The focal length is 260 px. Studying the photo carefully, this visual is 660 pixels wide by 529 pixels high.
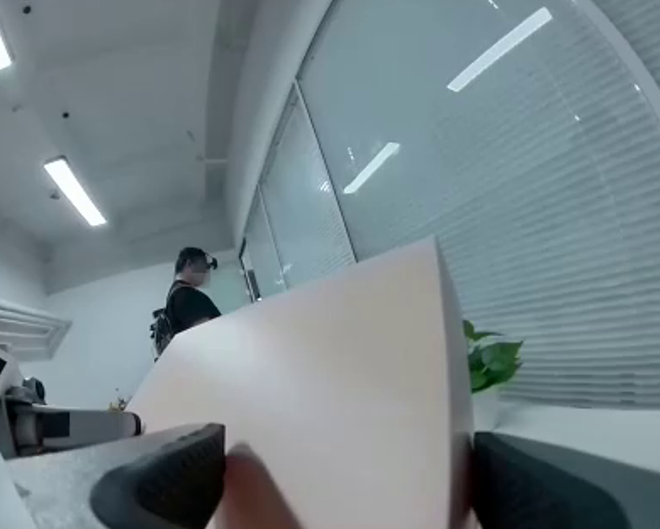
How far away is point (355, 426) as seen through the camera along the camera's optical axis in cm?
6.8

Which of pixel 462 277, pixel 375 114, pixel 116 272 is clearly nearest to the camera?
pixel 462 277

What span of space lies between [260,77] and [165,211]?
3060 mm

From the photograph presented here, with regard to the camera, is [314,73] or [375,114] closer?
[375,114]

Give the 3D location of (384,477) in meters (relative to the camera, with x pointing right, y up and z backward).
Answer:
(0.014, -0.058, -0.054)

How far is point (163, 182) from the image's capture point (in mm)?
3339

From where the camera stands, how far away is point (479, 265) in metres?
0.64

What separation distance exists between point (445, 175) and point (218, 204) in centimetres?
438.8

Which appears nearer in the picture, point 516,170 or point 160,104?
point 516,170

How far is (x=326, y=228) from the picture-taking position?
137.0cm

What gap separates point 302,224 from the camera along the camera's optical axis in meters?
1.63

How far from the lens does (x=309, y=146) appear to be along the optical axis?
54.42 inches

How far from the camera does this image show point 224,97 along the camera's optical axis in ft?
8.38

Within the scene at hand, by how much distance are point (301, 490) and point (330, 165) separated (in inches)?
50.93

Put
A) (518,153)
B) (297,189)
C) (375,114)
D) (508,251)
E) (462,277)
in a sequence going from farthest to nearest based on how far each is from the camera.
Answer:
(297,189) → (375,114) → (462,277) → (508,251) → (518,153)

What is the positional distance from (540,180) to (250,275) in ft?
13.19

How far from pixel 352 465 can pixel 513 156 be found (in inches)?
27.70

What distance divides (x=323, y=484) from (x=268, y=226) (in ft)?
7.70

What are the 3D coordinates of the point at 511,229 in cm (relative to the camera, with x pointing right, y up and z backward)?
(44.4, 9.8, -55.1)

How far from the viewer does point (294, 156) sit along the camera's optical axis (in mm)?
1589

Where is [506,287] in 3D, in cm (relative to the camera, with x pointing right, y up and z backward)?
(45.8, -4.8, -57.9)

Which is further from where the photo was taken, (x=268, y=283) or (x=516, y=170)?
(x=268, y=283)

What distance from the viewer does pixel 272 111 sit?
1.76 meters
